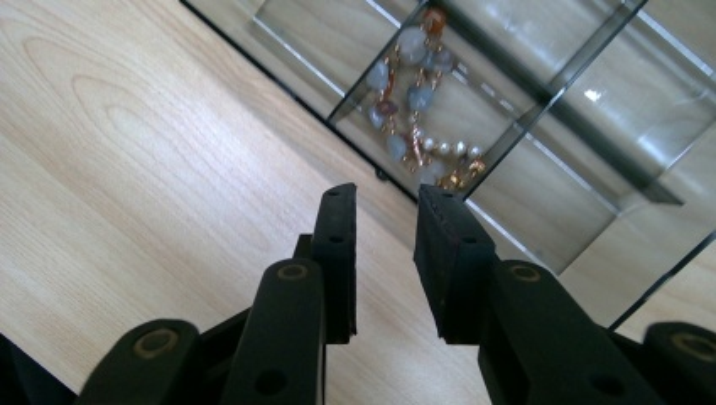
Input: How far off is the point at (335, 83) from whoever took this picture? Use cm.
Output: 16.1 cm
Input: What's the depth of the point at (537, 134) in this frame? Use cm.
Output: 15.5 cm
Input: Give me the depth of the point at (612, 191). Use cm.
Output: 15.5 cm
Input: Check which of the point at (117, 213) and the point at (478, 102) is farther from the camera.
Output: the point at (117, 213)
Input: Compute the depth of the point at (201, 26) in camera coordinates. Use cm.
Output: 16.4 cm
